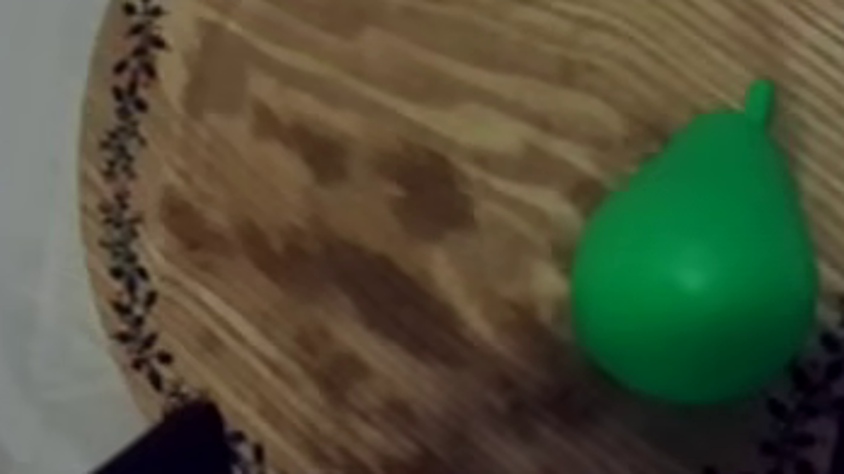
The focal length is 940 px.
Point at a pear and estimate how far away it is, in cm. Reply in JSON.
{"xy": [692, 272], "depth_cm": 23.1}
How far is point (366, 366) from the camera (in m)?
0.330
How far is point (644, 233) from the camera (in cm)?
24.0
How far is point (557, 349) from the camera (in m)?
0.307
